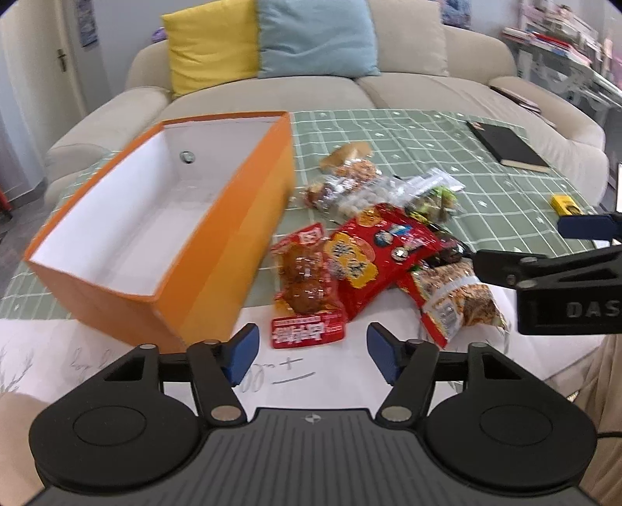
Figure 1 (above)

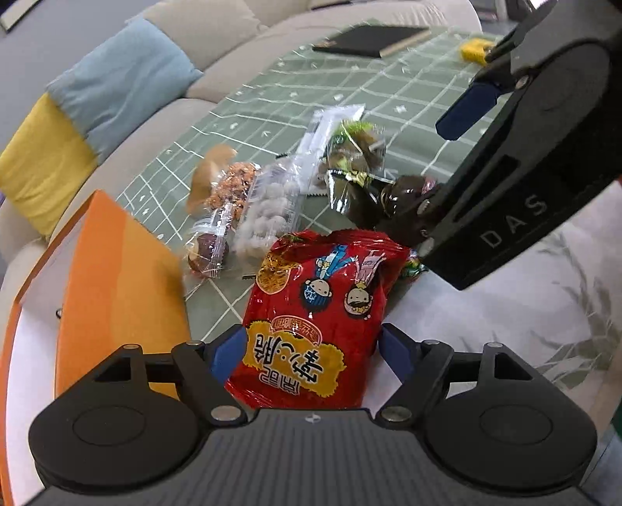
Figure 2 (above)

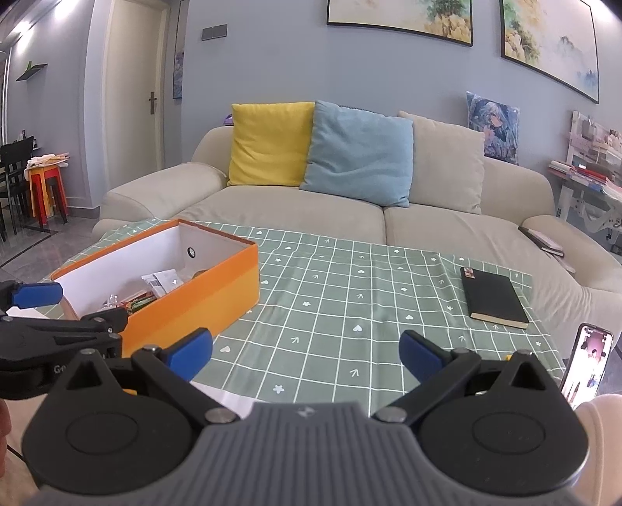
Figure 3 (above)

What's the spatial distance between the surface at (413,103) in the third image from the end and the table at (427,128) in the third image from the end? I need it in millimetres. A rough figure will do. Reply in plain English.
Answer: Straight-line distance, the surface at (413,103) in the third image from the end to the table at (427,128) in the third image from the end: 186 mm.
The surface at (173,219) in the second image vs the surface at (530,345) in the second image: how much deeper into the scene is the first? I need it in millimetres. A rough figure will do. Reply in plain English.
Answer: The surface at (173,219) in the second image is more remote from the camera than the surface at (530,345) in the second image by 208 mm.
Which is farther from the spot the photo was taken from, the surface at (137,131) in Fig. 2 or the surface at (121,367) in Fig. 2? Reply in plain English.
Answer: Of the surface at (137,131) in Fig. 2 and the surface at (121,367) in Fig. 2, the more distant from the viewpoint is the surface at (137,131) in Fig. 2.
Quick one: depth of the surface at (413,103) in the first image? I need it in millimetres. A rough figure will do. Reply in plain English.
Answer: The surface at (413,103) in the first image sits 687 mm from the camera.
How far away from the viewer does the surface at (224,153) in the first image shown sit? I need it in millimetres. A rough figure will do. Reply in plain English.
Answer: The range from the camera to the surface at (224,153) in the first image shown is 400 mm.
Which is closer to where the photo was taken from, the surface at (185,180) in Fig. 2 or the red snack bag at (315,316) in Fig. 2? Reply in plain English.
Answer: Comparing how far the surface at (185,180) in Fig. 2 and the red snack bag at (315,316) in Fig. 2 are from the camera, the nearer is the red snack bag at (315,316) in Fig. 2.
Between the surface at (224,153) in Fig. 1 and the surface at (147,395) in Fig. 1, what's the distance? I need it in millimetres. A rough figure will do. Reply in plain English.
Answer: The direct distance between the surface at (224,153) in Fig. 1 and the surface at (147,395) in Fig. 1 works out to 402 mm.
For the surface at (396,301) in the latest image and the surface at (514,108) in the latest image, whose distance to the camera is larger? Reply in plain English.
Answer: Of the pair the surface at (396,301) in the latest image and the surface at (514,108) in the latest image, the one farther out is the surface at (514,108) in the latest image.
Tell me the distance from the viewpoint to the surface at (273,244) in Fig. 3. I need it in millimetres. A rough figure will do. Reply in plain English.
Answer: In camera coordinates, the surface at (273,244) in Fig. 3 has a depth of 746 mm.
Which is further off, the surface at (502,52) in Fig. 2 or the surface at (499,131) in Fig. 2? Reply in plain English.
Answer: Given the surface at (502,52) in Fig. 2 and the surface at (499,131) in Fig. 2, the farther one from the lens is the surface at (502,52) in Fig. 2.
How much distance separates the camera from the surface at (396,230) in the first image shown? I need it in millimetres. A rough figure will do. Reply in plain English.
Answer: Along the camera's viewing axis, the surface at (396,230) in the first image shown is 278 mm out.
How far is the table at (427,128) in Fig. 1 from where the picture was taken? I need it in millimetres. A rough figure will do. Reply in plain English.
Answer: The distance from the camera to the table at (427,128) in Fig. 1 is 566 mm.
